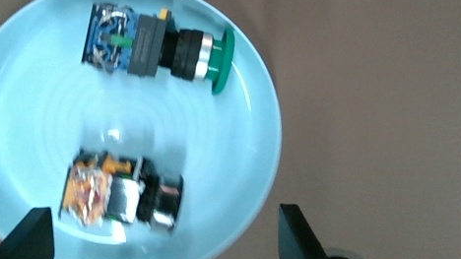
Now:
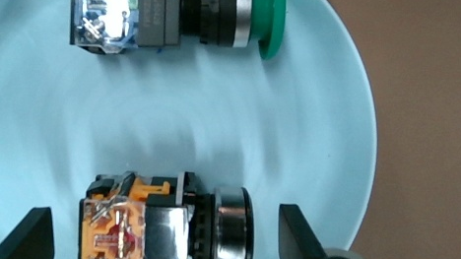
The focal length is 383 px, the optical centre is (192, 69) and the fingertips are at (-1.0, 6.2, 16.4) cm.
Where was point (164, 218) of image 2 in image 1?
[122, 186]
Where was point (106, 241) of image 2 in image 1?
[81, 196]
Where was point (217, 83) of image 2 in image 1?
[178, 100]
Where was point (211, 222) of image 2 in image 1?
[154, 194]
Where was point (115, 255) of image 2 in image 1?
[85, 205]
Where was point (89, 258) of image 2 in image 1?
[68, 203]
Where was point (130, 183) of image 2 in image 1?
[104, 159]
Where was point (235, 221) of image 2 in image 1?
[170, 196]
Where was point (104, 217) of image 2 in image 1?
[83, 179]
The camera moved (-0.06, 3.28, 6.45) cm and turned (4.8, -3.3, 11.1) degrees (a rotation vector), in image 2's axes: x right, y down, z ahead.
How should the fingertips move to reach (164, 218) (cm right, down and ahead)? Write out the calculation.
Same point in image 1: (122, 186)
Lens distortion: small, but the parallax is too slight for a reliable depth
Depth ≈ 14.6 cm
Right of the camera = (x − centre x) × depth / focal length = (164 − 192) × 14.6 / 383 = -1.1 cm
Down from the camera = (y − centre y) × depth / focal length = (218 − 69) × 14.6 / 383 = 5.7 cm
Offset = (right, down, depth) − fingertips = (-1.1, 5.7, 14.6) − (-1.0, 6.2, 16.4) = (-0.1, -0.5, -1.8) cm
Between the fingers? yes
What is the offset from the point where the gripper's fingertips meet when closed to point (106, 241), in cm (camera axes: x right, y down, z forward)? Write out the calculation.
Same point in image 1: (81, 196)
Lens distortion: small
Without the rotation = (81, 196) rotated by (-4.8, 3.3, -11.1) degrees = (131, 248)
Disparity in x = 131 − 106 = 25 px
Pixels from centre = 131 − 192 = -61 px
Depth = (focal length × move right − pixels from centre × move ahead) / disparity = (383 × (-0.06) − (-61) × 6.45) / 25 = (-22.98 − (-393.45)) / 25 = 370.47 / 25 = 14.8 cm
Right of the camera = (x − centre x) × depth / focal length = (106 − 192) × 14.8 / 383 = -3.3 cm
Down from the camera = (y − centre y) × depth / focal length = (241 − 69) × 14.8 / 383 = 6.6 cm
Offset = (right, down, depth) − fingertips = (-3.3, 6.6, 14.8) − (-1.0, 6.2, 16.4) = (-2.3, 0.4, -1.6) cm
Between the fingers? maybe
